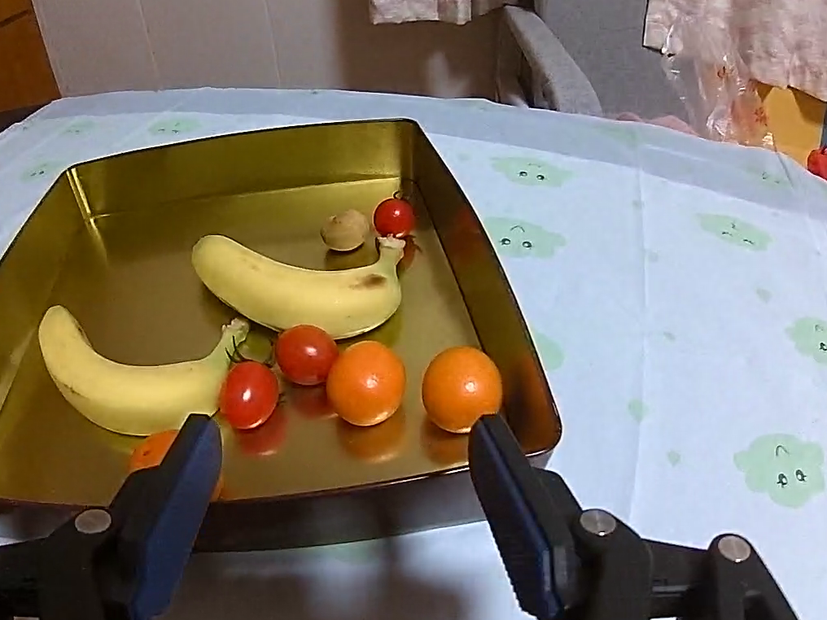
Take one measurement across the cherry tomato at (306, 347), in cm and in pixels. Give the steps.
Actual size ≈ 2.8 cm
Opposite edges: (290, 380), (318, 326)
Apparent size = sqrt((318 - 290)^2 + (380 - 326)^2) = 61 px
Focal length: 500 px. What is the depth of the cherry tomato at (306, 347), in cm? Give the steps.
Distance from the camera = focal length * actual size / apparent size = 500 * 2.8 / 61 = 23.0 cm
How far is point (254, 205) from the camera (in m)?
0.370
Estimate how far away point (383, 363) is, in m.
0.211
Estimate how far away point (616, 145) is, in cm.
40.9
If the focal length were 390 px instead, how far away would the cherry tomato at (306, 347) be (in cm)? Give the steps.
Distance from the camera = focal length * actual size / apparent size = 390 * 2.8 / 61 = 17.9 cm
